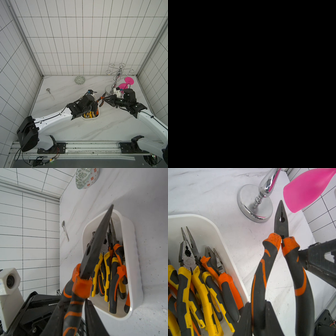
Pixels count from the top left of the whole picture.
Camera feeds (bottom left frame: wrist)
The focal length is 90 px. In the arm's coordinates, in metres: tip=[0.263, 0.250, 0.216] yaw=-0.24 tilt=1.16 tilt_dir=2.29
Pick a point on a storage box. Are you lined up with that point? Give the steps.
Storage box: at (135, 262)
Going straight down, the gripper lands at: (163, 284)
Gap right in the picture ≈ -0.038 m
Gap up in the picture ≈ 0.040 m
Picture right, in the arm's axes = (cos(yaw), sin(yaw)) = (cos(-0.24), sin(-0.24)) = (0.971, -0.238)
Picture up, in the arm's axes = (-sin(yaw), cos(yaw)) = (0.238, 0.971)
Move = gap right * picture right + gap up * picture up = -0.038 * (0.971, -0.238) + 0.040 * (0.238, 0.971) = (-0.027, 0.048) m
New position = tip + move = (0.263, 0.250) + (-0.027, 0.048) = (0.236, 0.298) m
Length of the move = sqrt((-0.027)^2 + 0.048^2) = 0.055 m
Lined up (within 0.02 m)? 0.055 >= 0.02, so no
